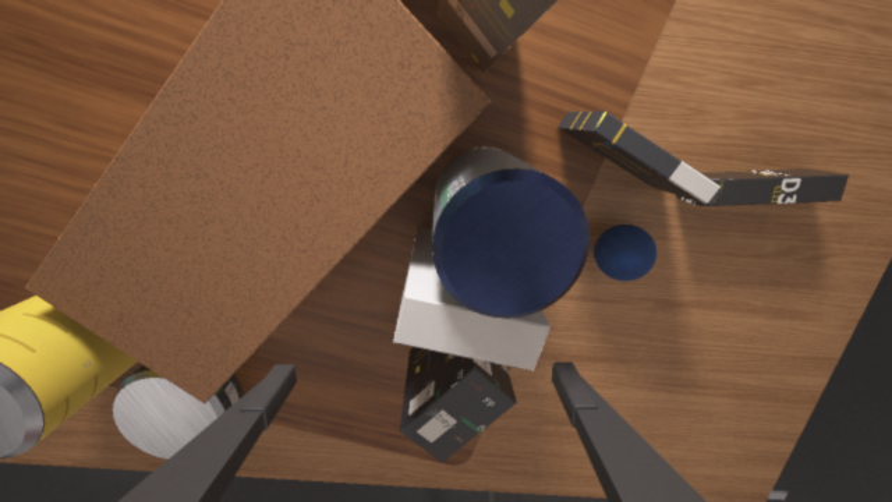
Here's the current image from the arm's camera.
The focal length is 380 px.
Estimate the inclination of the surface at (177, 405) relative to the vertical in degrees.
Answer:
90 deg
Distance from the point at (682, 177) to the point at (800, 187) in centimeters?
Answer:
10.5 centimeters
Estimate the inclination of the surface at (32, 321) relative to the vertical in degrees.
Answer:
0 deg
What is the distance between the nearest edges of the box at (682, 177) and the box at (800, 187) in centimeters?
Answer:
1.3 centimeters
